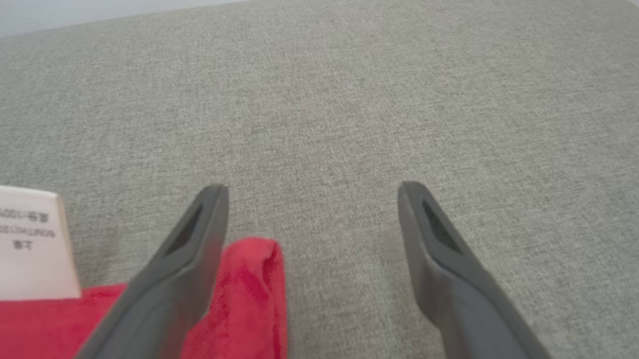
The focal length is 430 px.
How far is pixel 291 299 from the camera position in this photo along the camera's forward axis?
0.404 ft

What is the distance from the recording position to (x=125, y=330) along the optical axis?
0.223ft

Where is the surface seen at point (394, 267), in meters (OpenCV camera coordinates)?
(0.022, 0.026, 0.130)

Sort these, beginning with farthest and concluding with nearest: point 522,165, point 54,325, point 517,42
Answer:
point 517,42 → point 522,165 → point 54,325

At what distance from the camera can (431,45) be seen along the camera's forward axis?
0.214m

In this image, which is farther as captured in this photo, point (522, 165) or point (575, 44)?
point (575, 44)

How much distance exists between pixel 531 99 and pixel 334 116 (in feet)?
0.289

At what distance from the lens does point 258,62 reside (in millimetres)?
202

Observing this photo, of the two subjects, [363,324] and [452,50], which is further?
[452,50]

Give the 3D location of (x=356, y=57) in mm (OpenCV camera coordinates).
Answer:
(18, -59, 205)

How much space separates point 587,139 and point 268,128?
0.419 ft

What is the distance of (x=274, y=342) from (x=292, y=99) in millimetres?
103

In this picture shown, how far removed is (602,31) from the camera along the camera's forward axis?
230 mm

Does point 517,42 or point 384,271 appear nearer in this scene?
point 384,271

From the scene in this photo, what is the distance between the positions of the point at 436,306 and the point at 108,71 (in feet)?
0.610

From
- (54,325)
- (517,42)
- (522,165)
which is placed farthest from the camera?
(517,42)

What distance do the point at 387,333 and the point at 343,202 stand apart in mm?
45

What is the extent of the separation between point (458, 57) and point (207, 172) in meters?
0.134

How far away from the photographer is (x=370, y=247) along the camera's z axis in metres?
0.134

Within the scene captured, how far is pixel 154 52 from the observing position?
8.23 inches

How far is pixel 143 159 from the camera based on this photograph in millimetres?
159

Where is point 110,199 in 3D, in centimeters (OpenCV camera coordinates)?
(-7.1, 0.7, 14.7)

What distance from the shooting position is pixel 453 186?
15.0 cm
